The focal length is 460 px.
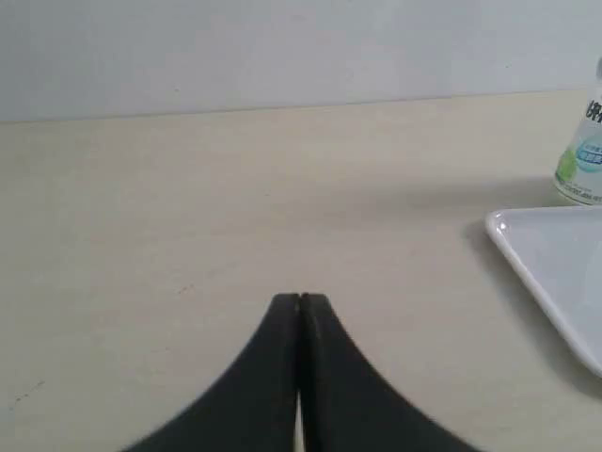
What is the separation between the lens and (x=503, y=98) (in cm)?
70.8

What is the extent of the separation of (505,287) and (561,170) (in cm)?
18.0

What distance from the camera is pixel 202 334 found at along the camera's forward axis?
13.20 inches

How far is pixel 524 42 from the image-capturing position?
69.7 cm

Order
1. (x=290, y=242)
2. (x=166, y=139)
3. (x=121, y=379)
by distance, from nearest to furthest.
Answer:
(x=121, y=379), (x=290, y=242), (x=166, y=139)

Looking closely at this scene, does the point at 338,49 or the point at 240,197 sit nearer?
the point at 240,197

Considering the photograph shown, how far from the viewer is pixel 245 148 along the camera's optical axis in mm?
570

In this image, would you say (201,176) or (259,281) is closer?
(259,281)

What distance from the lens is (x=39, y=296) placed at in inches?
14.44

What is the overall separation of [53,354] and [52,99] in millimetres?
400

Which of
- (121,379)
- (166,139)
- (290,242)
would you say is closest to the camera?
(121,379)

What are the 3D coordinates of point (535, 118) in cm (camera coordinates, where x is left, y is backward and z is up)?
(-32.8, -64.8, 12.1)

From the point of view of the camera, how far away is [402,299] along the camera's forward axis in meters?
0.364

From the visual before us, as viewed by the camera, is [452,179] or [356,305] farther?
[452,179]

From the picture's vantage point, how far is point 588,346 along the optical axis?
0.327 metres

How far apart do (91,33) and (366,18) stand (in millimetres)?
348

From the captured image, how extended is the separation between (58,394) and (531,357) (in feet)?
1.032

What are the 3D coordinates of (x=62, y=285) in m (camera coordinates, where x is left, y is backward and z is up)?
(0.191, -0.376, -0.065)

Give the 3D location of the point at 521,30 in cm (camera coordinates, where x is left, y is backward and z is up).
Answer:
(-32.5, -68.3, 25.5)

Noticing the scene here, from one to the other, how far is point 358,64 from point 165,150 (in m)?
0.298

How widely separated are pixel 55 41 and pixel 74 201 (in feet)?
0.728

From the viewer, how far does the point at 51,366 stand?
31.4 centimetres

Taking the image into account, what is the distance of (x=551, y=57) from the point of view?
2.370ft
